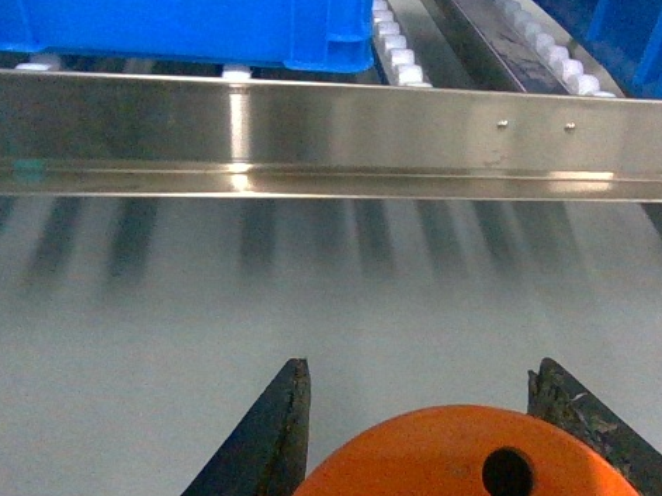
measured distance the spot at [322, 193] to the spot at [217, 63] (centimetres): 14
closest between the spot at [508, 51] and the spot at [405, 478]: spot at [405, 478]
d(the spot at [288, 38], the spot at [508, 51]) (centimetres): 20
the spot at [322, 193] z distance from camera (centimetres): 45
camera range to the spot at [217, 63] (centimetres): 47
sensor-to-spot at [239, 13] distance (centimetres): 43
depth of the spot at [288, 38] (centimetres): 45
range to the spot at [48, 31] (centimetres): 44
